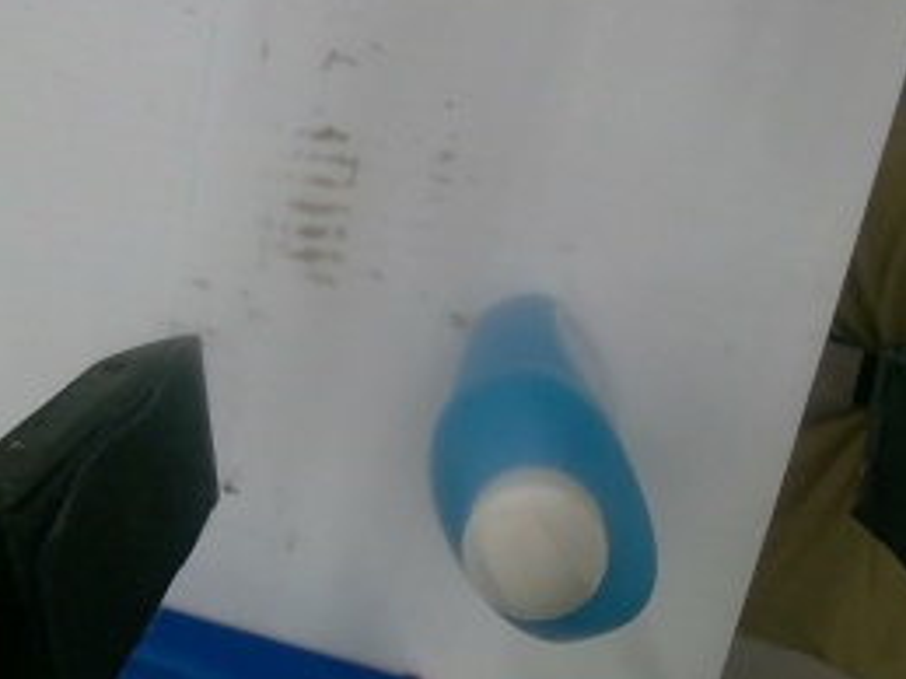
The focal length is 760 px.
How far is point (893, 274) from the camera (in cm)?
45.3
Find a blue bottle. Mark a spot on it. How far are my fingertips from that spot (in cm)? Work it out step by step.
Where the fingertips would meet: at (523, 369), depth: about 11.4 cm
Blue bottle: at (543, 509), depth: about 16.5 cm
Forward = object depth - fingertip depth = 16.5 - 11.4 = 5.1 cm
Right of the fingertips: about 0.9 cm
Down from the fingertips: about 3.4 cm
Distance = sqrt(forward^2 + right^2 + down^2) = sqrt(5.1^2 + 0.9^2 + 3.4^2) = 6.2 cm
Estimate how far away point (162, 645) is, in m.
0.36
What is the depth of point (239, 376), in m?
0.37
